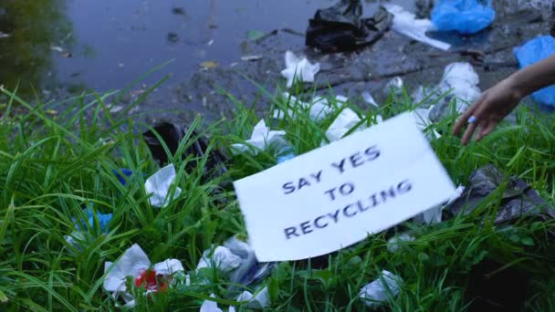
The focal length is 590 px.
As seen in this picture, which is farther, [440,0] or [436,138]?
[440,0]

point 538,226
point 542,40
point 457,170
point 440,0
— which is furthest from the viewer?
point 440,0

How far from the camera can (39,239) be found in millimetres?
1896

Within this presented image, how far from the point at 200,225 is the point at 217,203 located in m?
0.20

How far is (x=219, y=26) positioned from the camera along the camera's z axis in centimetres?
420

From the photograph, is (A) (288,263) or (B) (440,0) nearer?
(A) (288,263)

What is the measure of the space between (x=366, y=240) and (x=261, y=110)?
5.29ft

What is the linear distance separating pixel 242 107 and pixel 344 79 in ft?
3.68

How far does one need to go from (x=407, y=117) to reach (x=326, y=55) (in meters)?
2.11

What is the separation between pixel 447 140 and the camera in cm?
227

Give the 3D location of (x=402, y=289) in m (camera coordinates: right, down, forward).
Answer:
(0.35, 0.38, 1.67)

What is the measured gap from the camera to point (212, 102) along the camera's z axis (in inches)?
133

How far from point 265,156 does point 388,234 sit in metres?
0.60

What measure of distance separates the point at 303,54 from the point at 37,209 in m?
2.27

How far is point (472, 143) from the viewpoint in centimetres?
218

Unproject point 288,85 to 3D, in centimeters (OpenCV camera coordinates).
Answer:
(7, -41, 344)

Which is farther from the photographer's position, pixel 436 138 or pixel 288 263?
pixel 436 138

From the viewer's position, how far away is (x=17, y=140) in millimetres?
2283

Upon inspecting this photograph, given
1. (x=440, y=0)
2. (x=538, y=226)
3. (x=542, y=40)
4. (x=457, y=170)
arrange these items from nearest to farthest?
(x=538, y=226) < (x=457, y=170) < (x=542, y=40) < (x=440, y=0)

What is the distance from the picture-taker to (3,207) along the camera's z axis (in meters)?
1.98

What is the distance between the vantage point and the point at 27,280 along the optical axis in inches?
67.4

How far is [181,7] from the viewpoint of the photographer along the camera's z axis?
14.5ft

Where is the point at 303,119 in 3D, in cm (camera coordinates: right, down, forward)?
(10, -15, 238)
